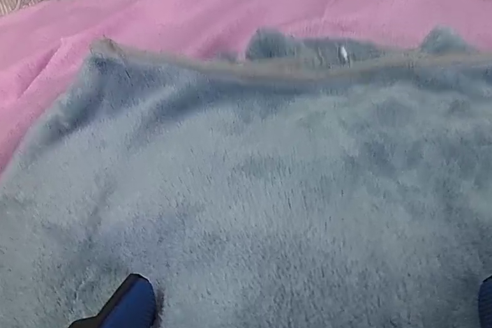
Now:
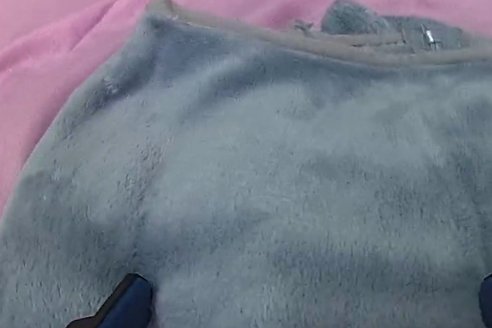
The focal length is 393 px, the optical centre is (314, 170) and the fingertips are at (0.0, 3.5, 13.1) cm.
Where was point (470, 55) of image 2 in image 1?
[382, 64]
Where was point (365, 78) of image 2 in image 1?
[286, 94]
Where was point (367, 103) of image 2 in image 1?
[290, 115]
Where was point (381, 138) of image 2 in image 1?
[302, 139]
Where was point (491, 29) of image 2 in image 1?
[403, 41]
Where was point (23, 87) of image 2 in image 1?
out of view
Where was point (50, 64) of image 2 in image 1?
[0, 111]
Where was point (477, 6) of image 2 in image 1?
[390, 22]
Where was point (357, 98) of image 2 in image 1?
[280, 112]
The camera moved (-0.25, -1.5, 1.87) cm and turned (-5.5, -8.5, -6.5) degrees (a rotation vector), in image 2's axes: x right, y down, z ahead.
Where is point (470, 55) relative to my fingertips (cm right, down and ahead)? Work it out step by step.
Same point in image 1: (382, 64)
Lens distortion: too large to triangulate
Estimated depth ≈ 16.8 cm
Right of the camera ≈ 7.3 cm
Down from the camera ≈ -5.4 cm
From the fingertips = (right, down, depth) - fingertips = (7.3, -5.4, 16.8) - (0.0, 3.5, 13.1) = (7.3, -8.9, 3.7) cm
Would closing now pinch that exact spot? no
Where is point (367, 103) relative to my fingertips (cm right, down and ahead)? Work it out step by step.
Same point in image 1: (290, 115)
Lens distortion: small
Without the rotation = (290, 115) rotated by (5.5, 8.5, 6.5) degrees = (357, 77)
Shift in y = 77 - 103 = -26 px
Pixels from centre = 77 - 170 = -93 px
Depth = (focal length × move down - pixels from centre × move ahead) / shift = (393 × (-1.5) - (-93) × 1.87) / (-26) = (-589.5 - (-173.91)) / (-26) = -415.59 / (-26) = 16.0 cm
Right of the camera = (x - centre x) × depth / focal length = (367 - 314) × 16.0 / 393 = 2.2 cm
Down from the camera = (y - centre y) × depth / focal length = (103 - 170) × 16.0 / 393 = -2.7 cm
From the fingertips = (right, down, depth) - fingertips = (2.2, -2.7, 16.0) - (0.0, 3.5, 13.1) = (2.2, -6.2, 2.9) cm
Would closing now pinch that exact spot? no
